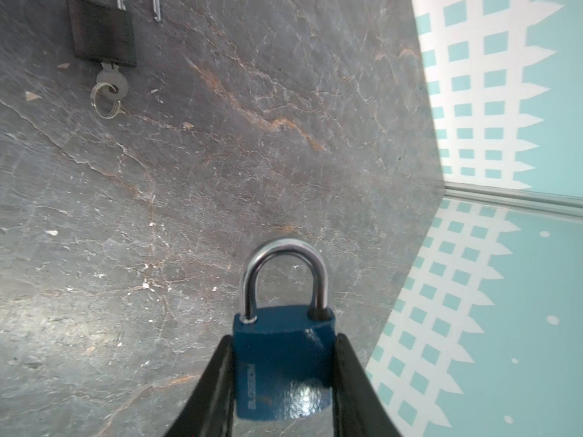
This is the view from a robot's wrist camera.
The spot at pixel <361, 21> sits 30.2 cm from the camera.
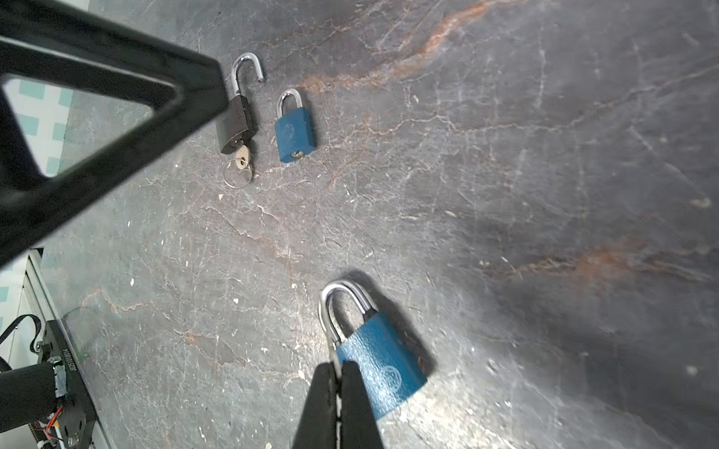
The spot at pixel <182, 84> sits 9.1 cm from the camera.
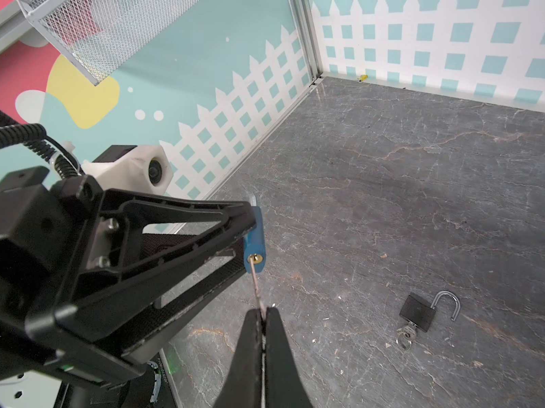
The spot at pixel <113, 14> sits 27.5 cm from the camera.
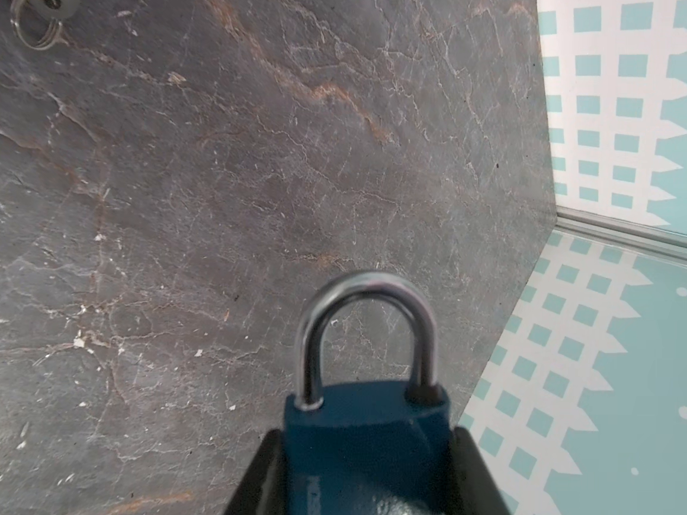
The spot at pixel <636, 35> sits 42.9 cm from the camera.
